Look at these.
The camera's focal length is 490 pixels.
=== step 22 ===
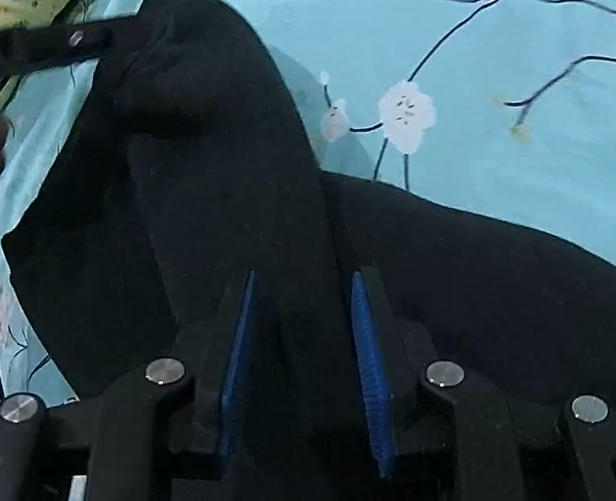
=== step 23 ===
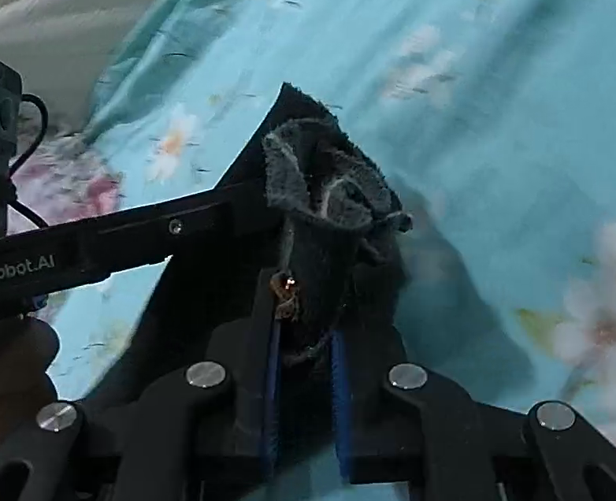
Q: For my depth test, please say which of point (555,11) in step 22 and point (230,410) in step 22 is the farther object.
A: point (555,11) in step 22
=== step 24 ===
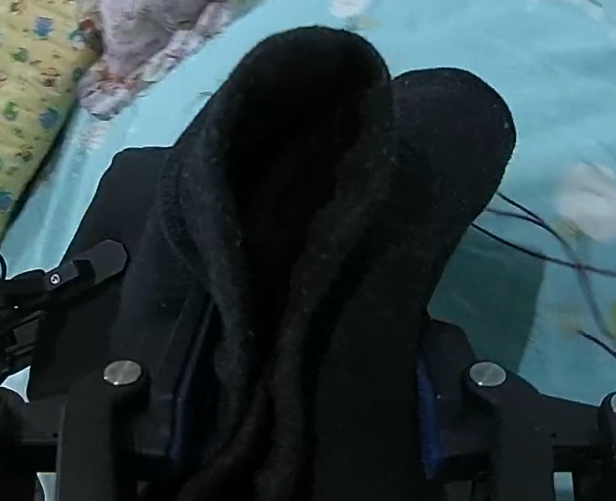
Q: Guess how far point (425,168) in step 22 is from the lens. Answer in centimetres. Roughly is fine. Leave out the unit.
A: 17
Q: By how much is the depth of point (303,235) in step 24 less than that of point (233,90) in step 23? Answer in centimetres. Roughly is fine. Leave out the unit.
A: 32
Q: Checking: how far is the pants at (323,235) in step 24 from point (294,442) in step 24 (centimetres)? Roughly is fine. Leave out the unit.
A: 4
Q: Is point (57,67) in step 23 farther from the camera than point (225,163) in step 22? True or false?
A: True
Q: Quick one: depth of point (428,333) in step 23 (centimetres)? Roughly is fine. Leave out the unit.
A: 14
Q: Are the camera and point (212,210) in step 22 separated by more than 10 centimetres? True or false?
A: True
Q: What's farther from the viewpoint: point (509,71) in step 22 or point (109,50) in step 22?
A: point (109,50) in step 22
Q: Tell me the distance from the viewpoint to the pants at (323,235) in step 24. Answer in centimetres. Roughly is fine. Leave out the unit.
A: 9
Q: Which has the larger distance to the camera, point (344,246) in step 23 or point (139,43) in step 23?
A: point (139,43) in step 23
